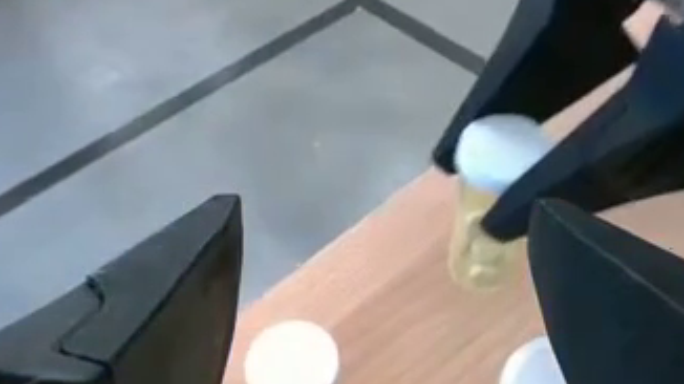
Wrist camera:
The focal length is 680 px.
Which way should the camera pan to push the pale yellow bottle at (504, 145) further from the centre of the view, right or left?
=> left
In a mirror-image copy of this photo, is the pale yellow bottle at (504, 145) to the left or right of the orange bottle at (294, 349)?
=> left
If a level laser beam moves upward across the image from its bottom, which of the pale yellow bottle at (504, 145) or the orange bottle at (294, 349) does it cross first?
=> the orange bottle
